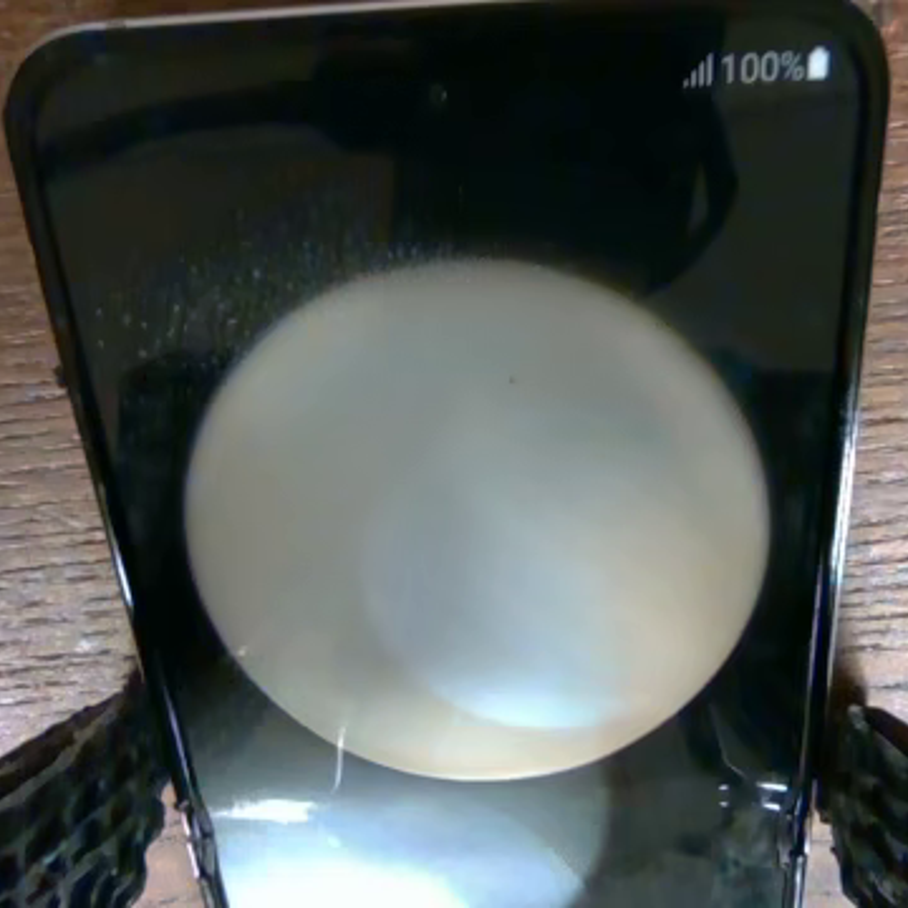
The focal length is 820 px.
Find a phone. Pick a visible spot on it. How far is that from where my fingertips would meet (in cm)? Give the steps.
Where the fingertips would meet: pixel (503, 746), depth ≈ 9.5 cm
Phone: pixel (271, 152), depth ≈ 7.2 cm
Ahead = object depth − fingertip depth = 7.2 − 9.5 = -2.3 cm
Right of the fingertips ≈ -2.0 cm
Down from the fingertips ≈ -6.0 cm
Distance = √(ahead² + right² + down²) = √((-2.3)² + (-2.0)² + (-6.0)²) = 6.7 cm
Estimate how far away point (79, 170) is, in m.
0.073
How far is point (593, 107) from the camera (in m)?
0.070
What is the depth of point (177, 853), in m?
0.104
